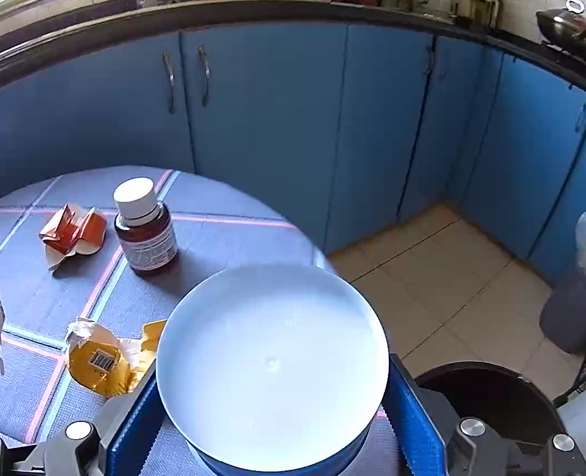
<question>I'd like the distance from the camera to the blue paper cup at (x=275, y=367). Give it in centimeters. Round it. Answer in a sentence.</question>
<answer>From where the picture was taken, the blue paper cup at (x=275, y=367) is about 9 centimeters away.</answer>
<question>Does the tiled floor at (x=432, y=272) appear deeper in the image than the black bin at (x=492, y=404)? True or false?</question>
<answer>True</answer>
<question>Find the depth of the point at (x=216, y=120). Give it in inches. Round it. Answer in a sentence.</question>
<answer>The point at (x=216, y=120) lies at roughly 24 inches from the camera.</answer>
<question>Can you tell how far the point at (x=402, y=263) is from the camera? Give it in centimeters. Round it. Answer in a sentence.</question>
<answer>The distance from the camera to the point at (x=402, y=263) is 114 centimeters.</answer>
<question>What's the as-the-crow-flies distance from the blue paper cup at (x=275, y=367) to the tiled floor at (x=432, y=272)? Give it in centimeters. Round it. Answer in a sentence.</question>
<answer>The tiled floor at (x=432, y=272) lies at a distance from the blue paper cup at (x=275, y=367) of about 114 centimeters.</answer>
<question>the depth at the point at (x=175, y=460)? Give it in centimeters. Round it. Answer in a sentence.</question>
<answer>The z-distance from the camera to the point at (x=175, y=460) is 15 centimeters.</answer>
